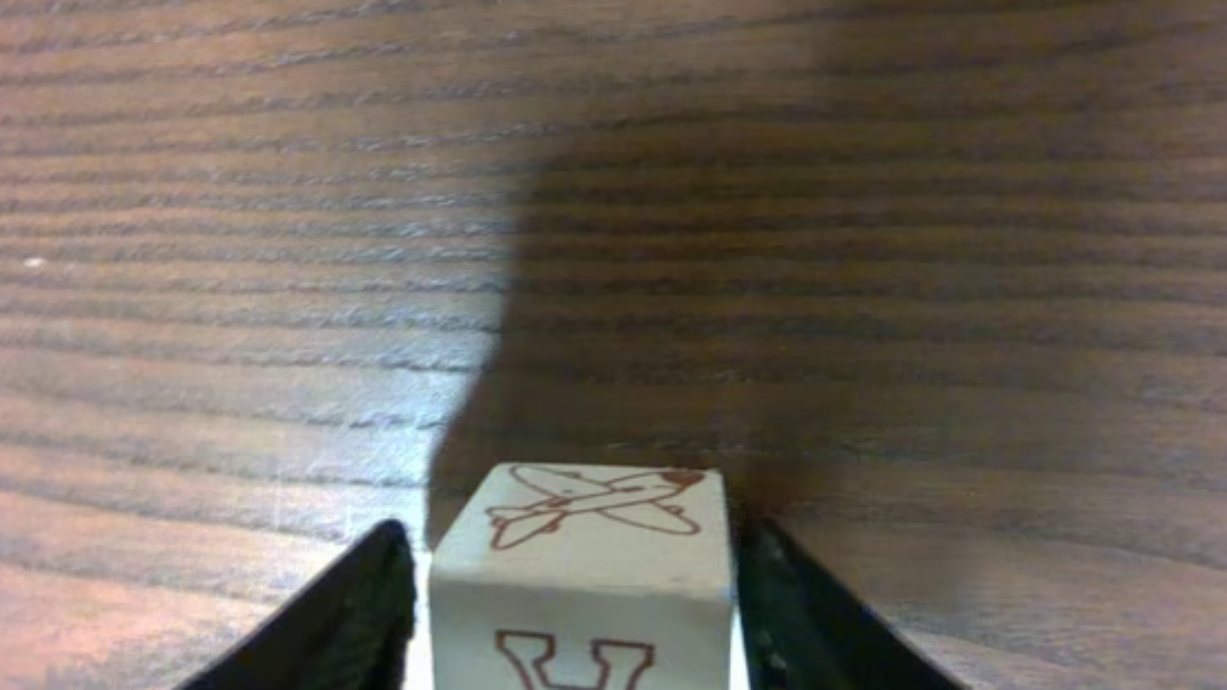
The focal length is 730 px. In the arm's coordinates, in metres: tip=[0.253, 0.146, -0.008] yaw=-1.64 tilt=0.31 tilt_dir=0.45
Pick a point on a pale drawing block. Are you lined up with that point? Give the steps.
Pale drawing block: at (580, 577)
Where the gripper would land: (564, 584)
Offset right in the image: about 0.006 m
Offset up in the image: about 0.013 m
Image right, in the arm's axes = (cos(yaw), sin(yaw)) = (cos(-1.64), sin(-1.64)) = (-0.069, -0.998)
Image up, in the arm's axes = (-sin(yaw), cos(yaw)) = (0.998, -0.069)
Move = offset right * image right + offset up * image up = 0.006 * (-0.069, -0.998) + 0.013 * (0.998, -0.069) = (0.013, -0.007) m
Goal = tip + move = (0.253, 0.146) + (0.013, -0.007) = (0.266, 0.139) m
Distance to move = sqrt(0.013^2 + (-0.007)^2) = 0.015 m
Lined up (within 0.02 m)? 0.015 < 0.02, so yes
